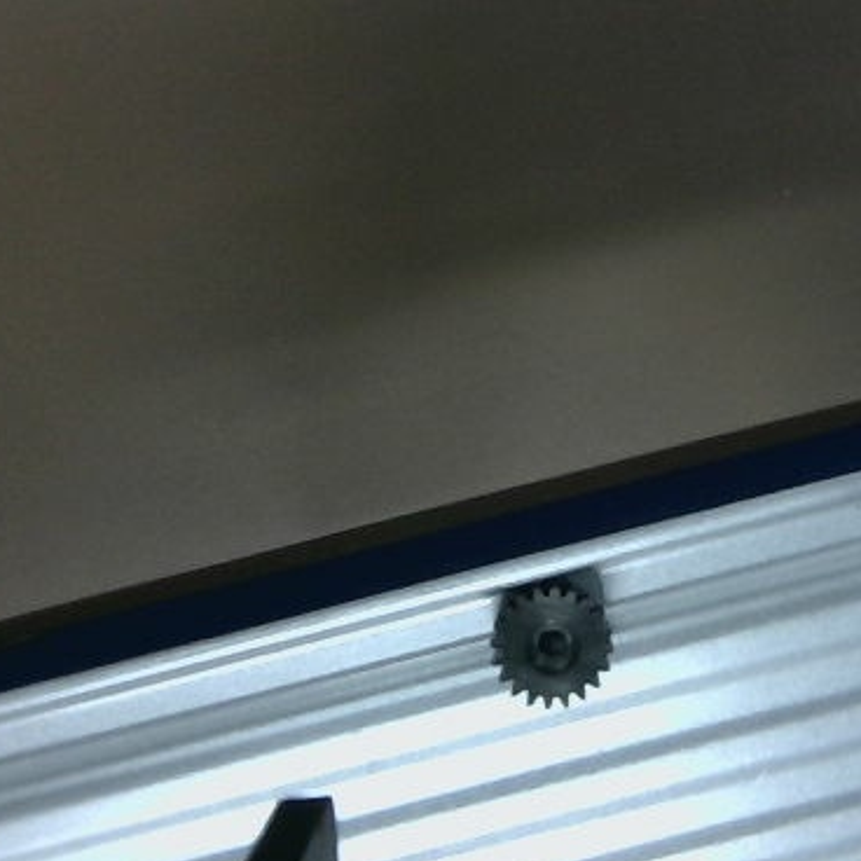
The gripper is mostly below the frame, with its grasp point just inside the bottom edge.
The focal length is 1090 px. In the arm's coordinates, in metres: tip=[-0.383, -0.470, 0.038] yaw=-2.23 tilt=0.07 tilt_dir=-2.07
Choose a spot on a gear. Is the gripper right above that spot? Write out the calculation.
Gear: at (550, 639)
Spot straight below the gripper: (620, 712)
Offset right in the image ≈ -0.013 m
Offset up in the image ≈ 0.018 m
Image right, in the arm's axes = (cos(yaw), sin(yaw)) = (cos(-2.23), sin(-2.23)) = (-0.612, -0.790)
Image up, in the arm's axes = (-sin(yaw), cos(yaw)) = (0.790, -0.612)
Move = offset right × image right + offset up × image up = -0.013 × (-0.612, -0.790) + 0.018 × (0.790, -0.612) = (0.022, -0.001) m
Target = tip + move = (-0.383, -0.470) + (0.022, -0.001) = (-0.361, -0.471) m
Length of the move = √(0.022² + (-0.001)²) = 0.022 m
Lined up (within 0.02 m)? 0.022 ≥ 0.02, so no
